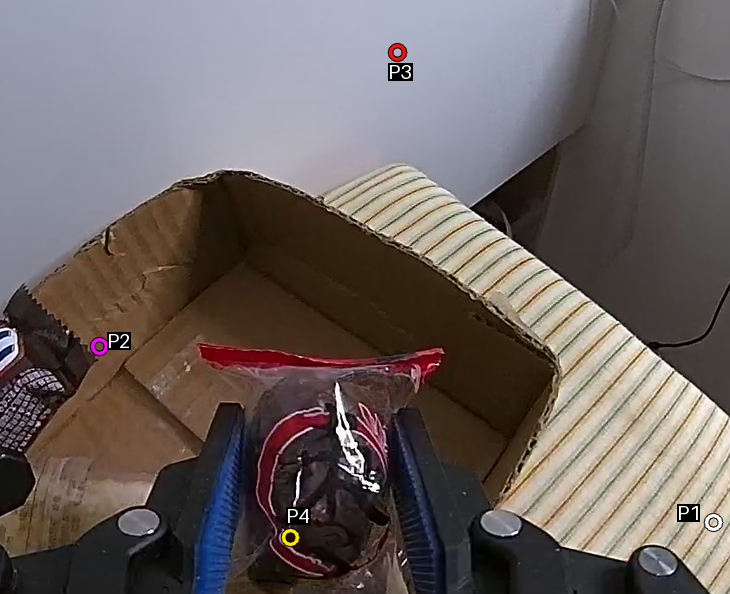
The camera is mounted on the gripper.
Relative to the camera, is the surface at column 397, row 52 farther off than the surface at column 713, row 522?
Yep.

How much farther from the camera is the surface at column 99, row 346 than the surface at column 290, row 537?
Approximately 11.8 centimetres.

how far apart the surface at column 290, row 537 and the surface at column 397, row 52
Approximately 27.4 centimetres.

